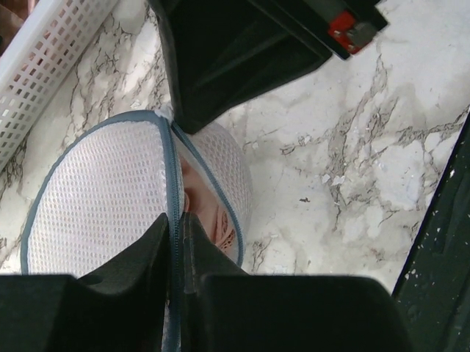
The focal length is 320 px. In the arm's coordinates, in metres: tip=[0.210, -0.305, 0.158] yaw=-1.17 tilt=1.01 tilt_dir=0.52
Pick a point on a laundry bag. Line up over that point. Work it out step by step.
Laundry bag: pixel (137, 171)
Where the gripper would land: (211, 218)
Gap right in the image ≈ -0.024 m
Gap up in the image ≈ 0.025 m
Image right, in the arm's axes = (cos(yaw), sin(yaw)) = (cos(-1.17), sin(-1.17)) = (0.390, -0.921)
Image up, in the arm's axes = (-sin(yaw), cos(yaw)) = (0.921, 0.390)
Move = gap right * image right + gap up * image up = -0.024 * (0.390, -0.921) + 0.025 * (0.921, 0.390) = (0.014, 0.032) m
Goal = tip + move = (0.210, -0.305) + (0.014, 0.032) = (0.224, -0.273) m
Distance to move = sqrt(0.014^2 + 0.032^2) = 0.035 m
Already lined up (within 0.02 m)? 0.035 >= 0.02, so no
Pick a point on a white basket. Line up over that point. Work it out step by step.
White basket: pixel (57, 31)
Where the gripper would land: (211, 218)
Gap right in the image ≈ -0.118 m
Gap up in the image ≈ 0.154 m
Image right, in the arm's axes = (cos(yaw), sin(yaw)) = (cos(-1.17), sin(-1.17)) = (0.390, -0.921)
Image up, in the arm's axes = (-sin(yaw), cos(yaw)) = (0.921, 0.390)
Move = gap right * image right + gap up * image up = -0.118 * (0.390, -0.921) + 0.154 * (0.921, 0.390) = (0.096, 0.169) m
Goal = tip + move = (0.210, -0.305) + (0.096, 0.169) = (0.306, -0.136) m
Distance to move = sqrt(0.096^2 + 0.169^2) = 0.194 m
Already lined up (within 0.02 m)? 0.194 >= 0.02, so no
